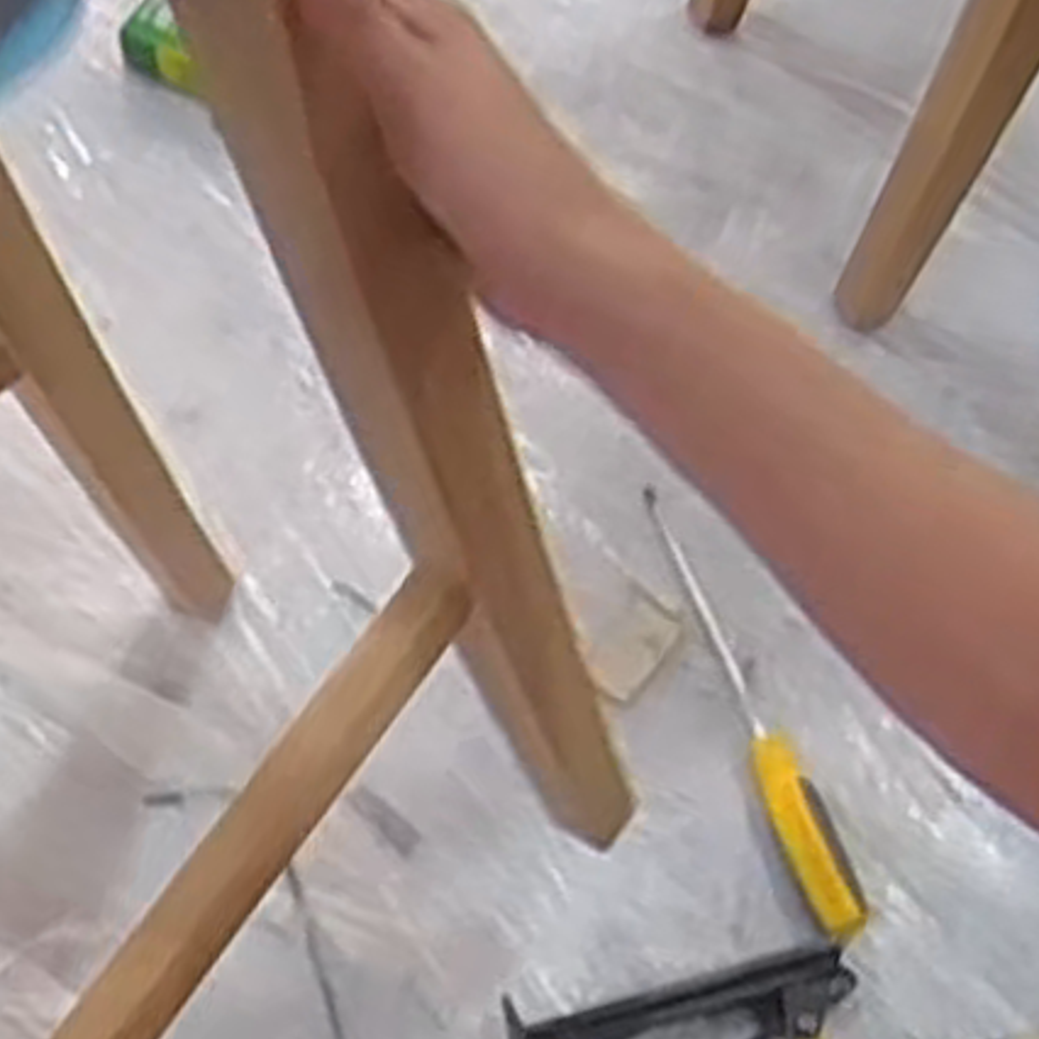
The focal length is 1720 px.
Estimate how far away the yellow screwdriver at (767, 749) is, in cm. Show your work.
Edge pixels: (646, 489), (852, 941)
Real size across the view: about 28.4 cm
Apparent size = sqrt((852 - 646)^2 + (941 - 489)^2) = 497 px
Depth = focal length * real size / apparent size = 1720 * 28.4 / 497 = 98.3 cm
